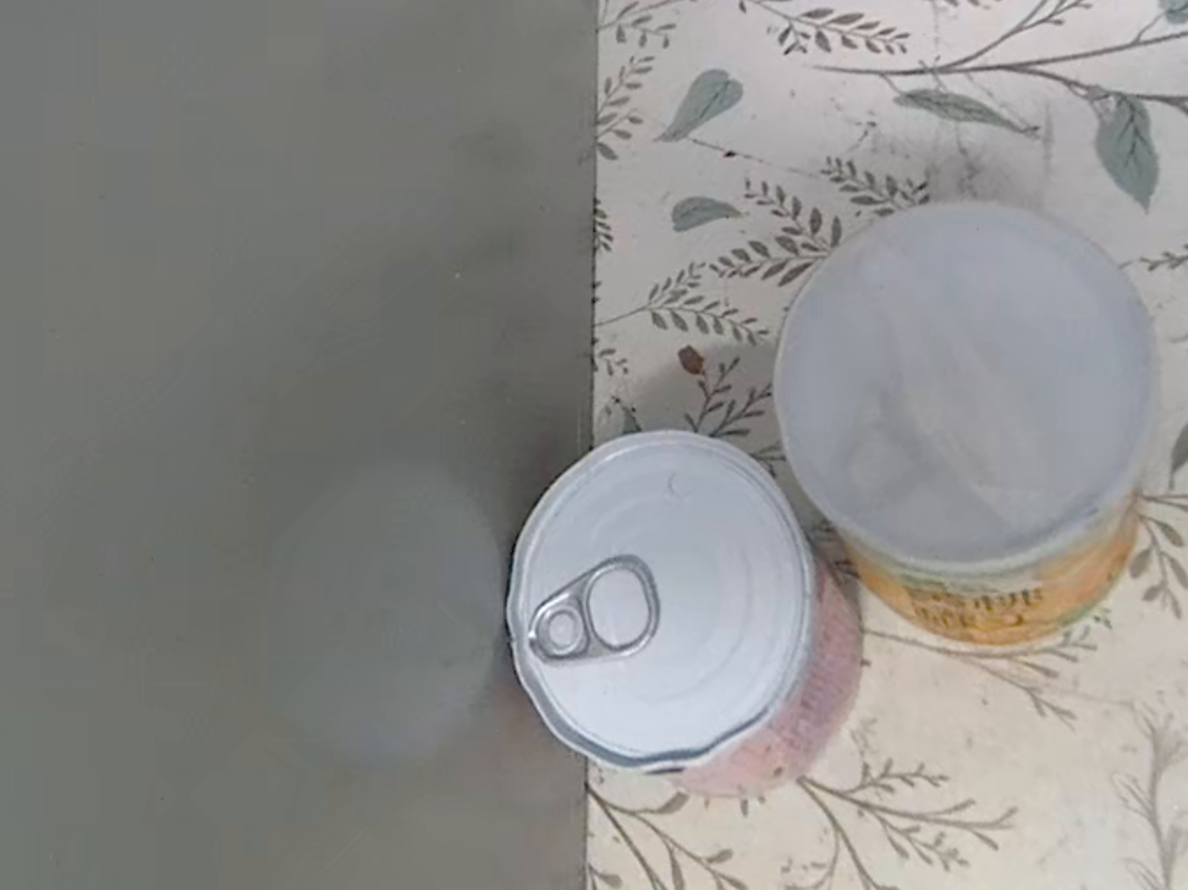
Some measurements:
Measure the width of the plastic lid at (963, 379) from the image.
Approximately 7.3 cm
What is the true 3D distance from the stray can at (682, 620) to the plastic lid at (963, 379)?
Approximately 8.1 cm
